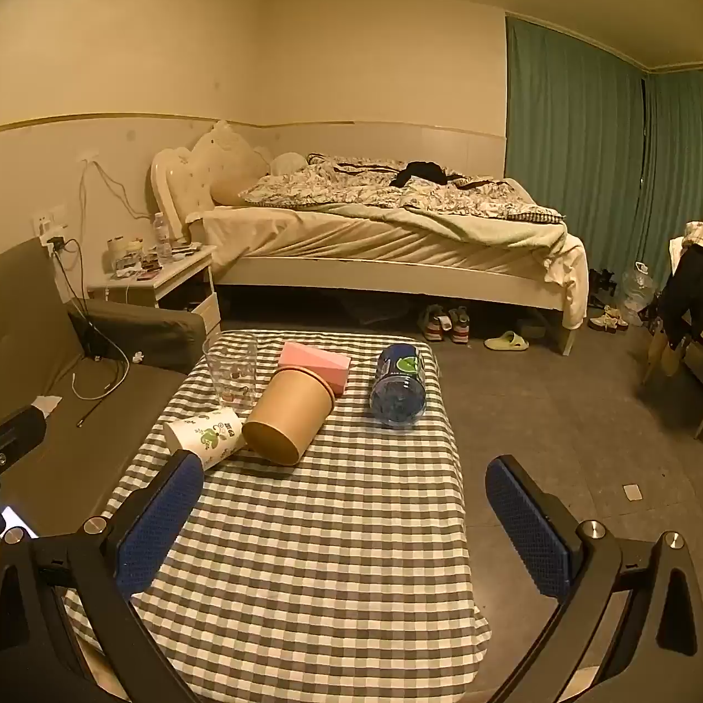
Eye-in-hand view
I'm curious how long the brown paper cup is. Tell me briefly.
The length of the brown paper cup is about 11.3 centimeters.
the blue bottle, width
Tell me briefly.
The blue bottle has a width of 6.3 centimeters.
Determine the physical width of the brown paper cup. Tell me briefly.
The true width of the brown paper cup is 7.4 centimeters.
